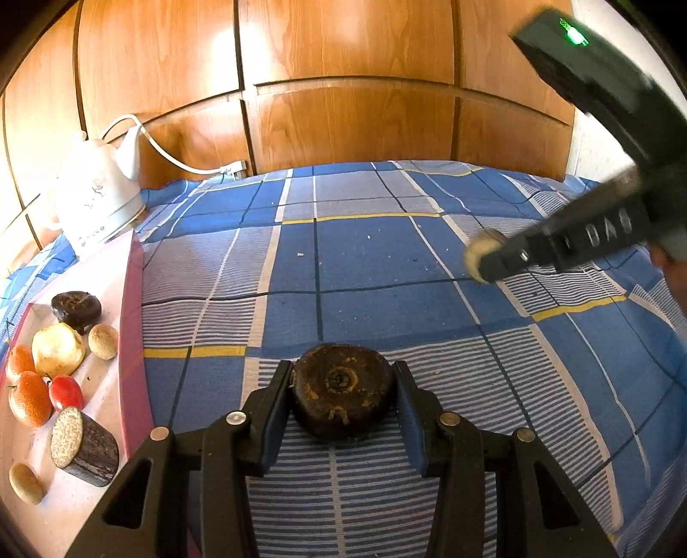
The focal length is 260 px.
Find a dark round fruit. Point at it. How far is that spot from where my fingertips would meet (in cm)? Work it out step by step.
Where the fingertips would meet: pixel (341, 368), depth ≈ 13.1 cm
Dark round fruit: pixel (342, 386), depth ≈ 9.6 cm
Forward = object depth − fingertip depth = 9.6 − 13.1 = -3.5 cm
Right of the fingertips ≈ 0.0 cm
Down from the fingertips ≈ -0.2 cm
Total distance = √(forward² + right² + down²) = √((-3.5)² + 0.0² + (-0.2)²) = 3.5 cm
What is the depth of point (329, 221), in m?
0.249
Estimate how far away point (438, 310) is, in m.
0.156
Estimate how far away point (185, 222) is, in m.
0.269
